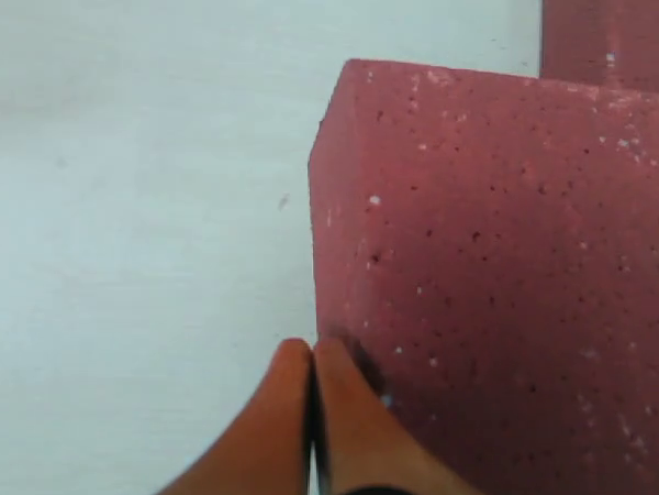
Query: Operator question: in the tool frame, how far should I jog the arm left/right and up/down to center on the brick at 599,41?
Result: right 12.9 cm; up 6.8 cm
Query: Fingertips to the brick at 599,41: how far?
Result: 21.4 cm
